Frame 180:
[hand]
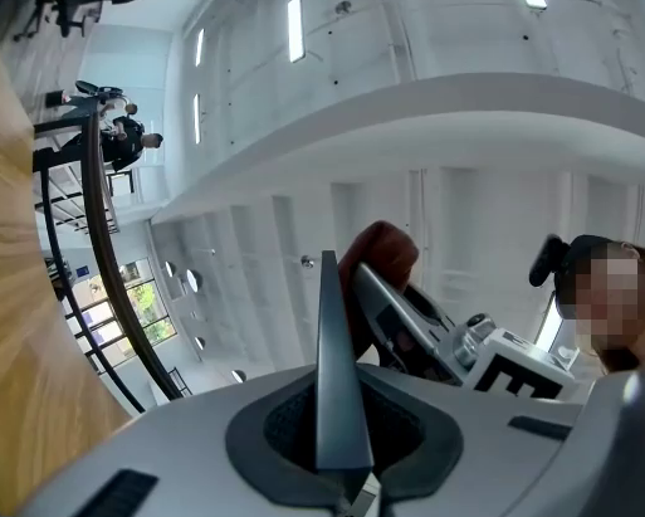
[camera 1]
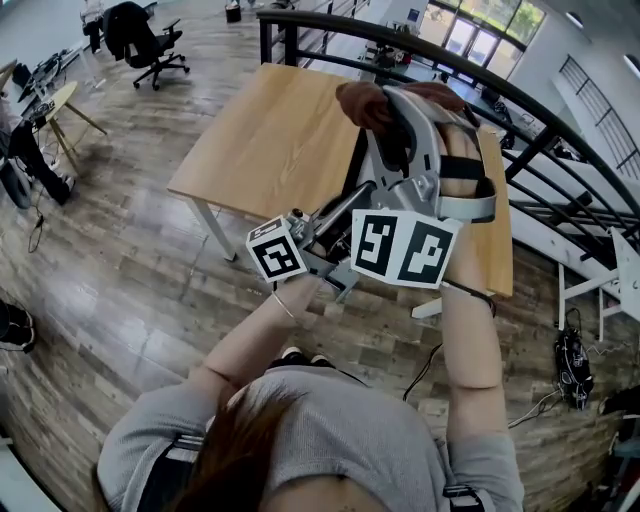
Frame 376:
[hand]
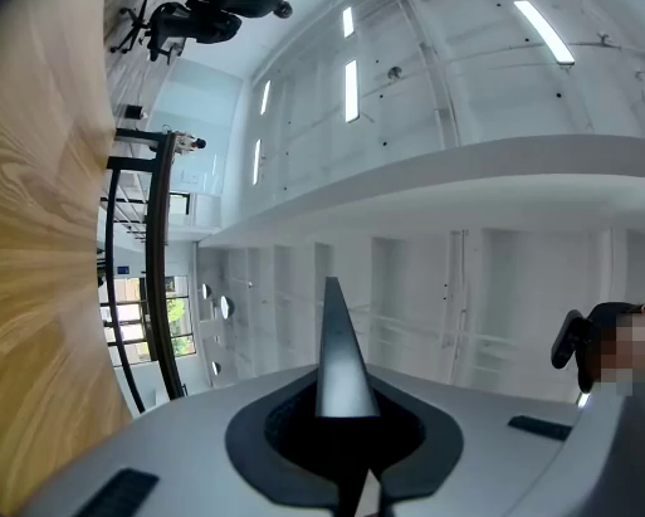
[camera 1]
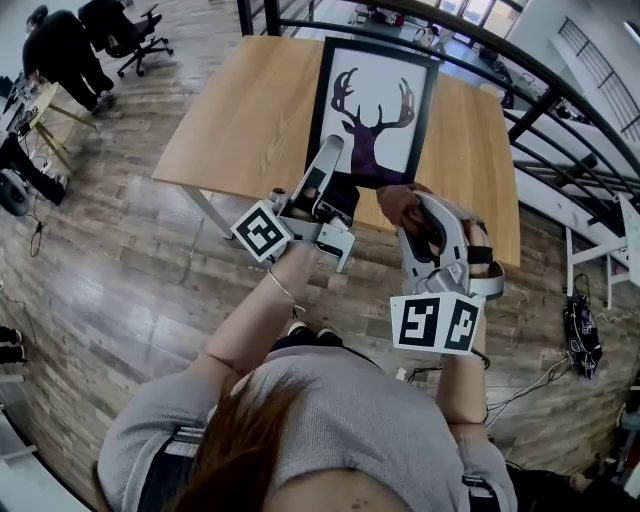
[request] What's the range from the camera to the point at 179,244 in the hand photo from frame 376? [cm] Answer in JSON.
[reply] {"answer_cm": 624}
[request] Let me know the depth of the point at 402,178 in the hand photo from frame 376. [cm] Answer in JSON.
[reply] {"answer_cm": 112}
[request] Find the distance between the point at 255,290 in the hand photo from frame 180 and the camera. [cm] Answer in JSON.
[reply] {"answer_cm": 492}
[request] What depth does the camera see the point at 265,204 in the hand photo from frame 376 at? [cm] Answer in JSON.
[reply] {"answer_cm": 565}
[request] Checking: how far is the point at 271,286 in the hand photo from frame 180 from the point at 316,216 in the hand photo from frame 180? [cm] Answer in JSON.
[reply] {"answer_cm": 214}
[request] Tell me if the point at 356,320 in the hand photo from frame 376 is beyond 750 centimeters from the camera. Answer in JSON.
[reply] {"answer": false}
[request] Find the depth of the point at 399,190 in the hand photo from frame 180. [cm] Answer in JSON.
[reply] {"answer_cm": 232}
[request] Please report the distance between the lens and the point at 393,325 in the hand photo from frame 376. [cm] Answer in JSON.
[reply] {"answer_cm": 269}
